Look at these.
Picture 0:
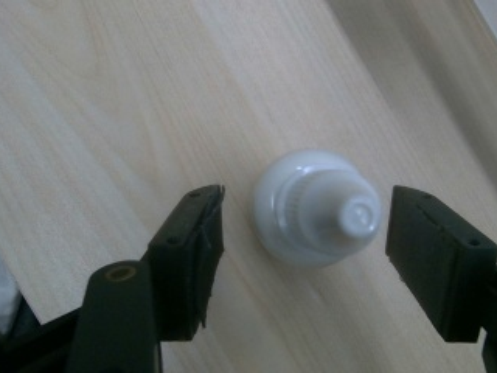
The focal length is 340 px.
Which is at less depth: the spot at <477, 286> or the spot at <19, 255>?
The spot at <477, 286>
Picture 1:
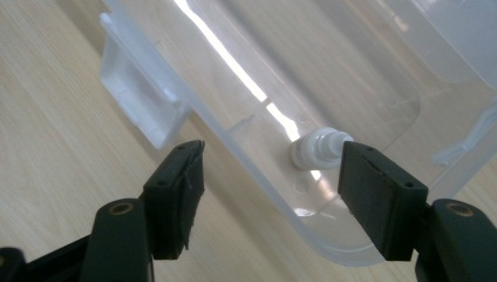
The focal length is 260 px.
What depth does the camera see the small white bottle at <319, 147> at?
7.0 inches
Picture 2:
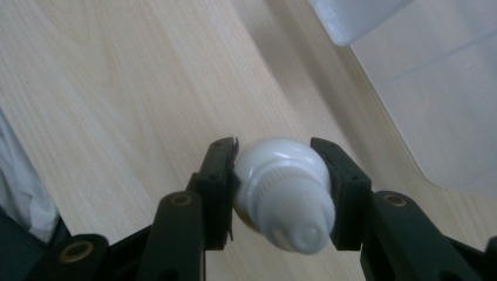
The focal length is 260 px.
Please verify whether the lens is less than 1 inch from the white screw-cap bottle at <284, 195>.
No
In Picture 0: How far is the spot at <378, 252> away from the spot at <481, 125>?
2.8 inches
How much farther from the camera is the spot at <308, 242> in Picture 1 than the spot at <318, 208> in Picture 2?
6.1 inches
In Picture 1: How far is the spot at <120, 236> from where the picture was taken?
2.2 inches
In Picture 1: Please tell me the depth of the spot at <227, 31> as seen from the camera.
9.5 inches
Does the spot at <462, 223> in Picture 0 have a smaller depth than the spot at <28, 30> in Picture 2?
Yes
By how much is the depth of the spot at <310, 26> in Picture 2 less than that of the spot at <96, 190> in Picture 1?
1.8 inches
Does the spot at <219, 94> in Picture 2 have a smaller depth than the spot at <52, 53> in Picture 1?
Yes
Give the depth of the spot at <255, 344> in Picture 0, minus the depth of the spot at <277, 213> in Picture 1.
-3.6 inches
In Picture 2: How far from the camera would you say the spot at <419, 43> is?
7.0 inches
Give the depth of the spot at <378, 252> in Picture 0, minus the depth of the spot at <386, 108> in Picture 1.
-4.3 inches
